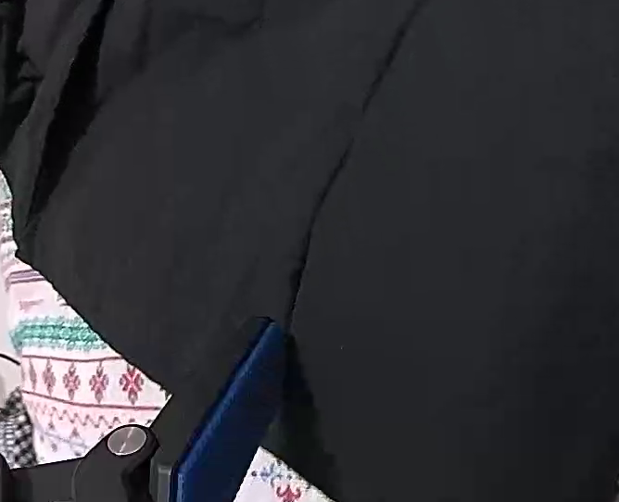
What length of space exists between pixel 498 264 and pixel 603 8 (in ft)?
0.21

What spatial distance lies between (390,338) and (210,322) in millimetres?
73

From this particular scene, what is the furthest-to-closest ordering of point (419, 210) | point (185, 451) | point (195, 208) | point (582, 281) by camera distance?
point (195, 208)
point (419, 210)
point (582, 281)
point (185, 451)

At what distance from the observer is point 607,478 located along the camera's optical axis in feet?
0.34

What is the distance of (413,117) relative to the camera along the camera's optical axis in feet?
0.47

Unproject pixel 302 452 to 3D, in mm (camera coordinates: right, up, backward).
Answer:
(-4, -54, -149)

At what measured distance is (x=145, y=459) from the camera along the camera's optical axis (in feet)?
0.28

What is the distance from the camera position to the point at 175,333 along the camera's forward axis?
199 millimetres

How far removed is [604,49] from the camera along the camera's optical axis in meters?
0.11

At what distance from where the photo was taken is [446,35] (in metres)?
0.14

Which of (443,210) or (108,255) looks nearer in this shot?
(443,210)

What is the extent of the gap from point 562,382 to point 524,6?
90 millimetres

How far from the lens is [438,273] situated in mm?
128

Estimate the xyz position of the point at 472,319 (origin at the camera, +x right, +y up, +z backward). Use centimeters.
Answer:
(3.5, -1.5, -12.1)

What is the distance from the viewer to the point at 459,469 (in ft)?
0.39

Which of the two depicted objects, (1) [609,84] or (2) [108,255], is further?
(2) [108,255]

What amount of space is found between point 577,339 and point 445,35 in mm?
85

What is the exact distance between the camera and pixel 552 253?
11.1 cm

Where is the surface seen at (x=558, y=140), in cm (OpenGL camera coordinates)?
(5.3, 2.3, -11.3)

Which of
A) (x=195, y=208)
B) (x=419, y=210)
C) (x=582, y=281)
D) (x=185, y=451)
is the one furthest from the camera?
(x=195, y=208)

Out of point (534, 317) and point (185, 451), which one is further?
point (534, 317)

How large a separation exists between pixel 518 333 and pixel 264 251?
8.4 cm

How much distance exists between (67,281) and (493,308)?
8.82 inches
